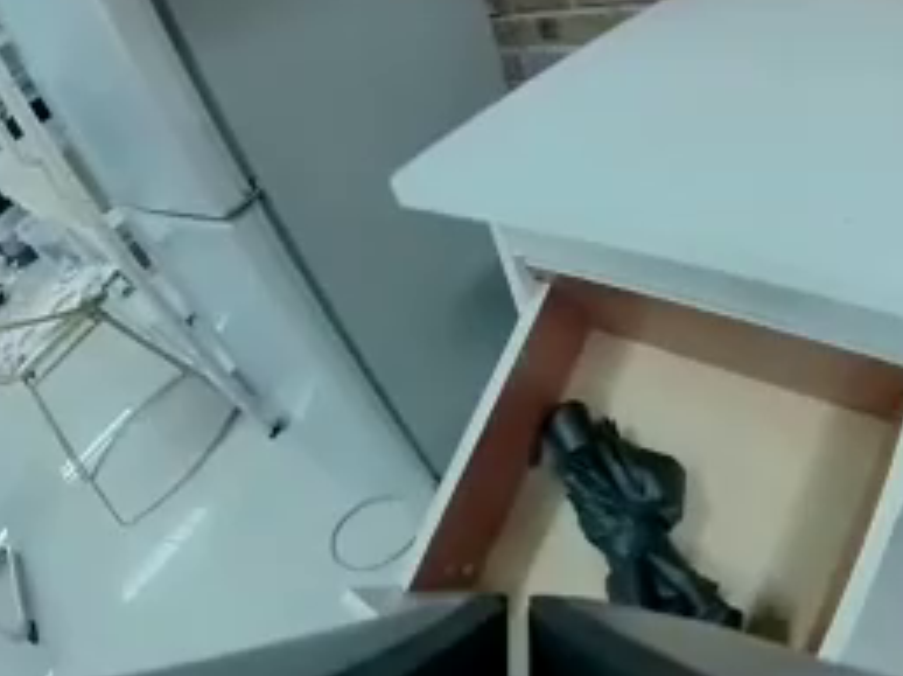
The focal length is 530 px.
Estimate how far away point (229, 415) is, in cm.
131.3
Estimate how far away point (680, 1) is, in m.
0.535
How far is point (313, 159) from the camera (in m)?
0.592
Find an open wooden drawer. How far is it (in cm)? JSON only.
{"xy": [792, 450], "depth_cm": 38.3}
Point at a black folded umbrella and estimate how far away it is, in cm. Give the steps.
Location: (635, 509)
Endpoints: (590, 542), (685, 497)
Apparent span = sqrt((685 - 590)^2 + (542 - 497)^2) = 105 px
True span ≈ 7.7 cm
Distance from the camera = focal length * true span / apparent span = 530 * 7.7 / 105 = 38.9 cm
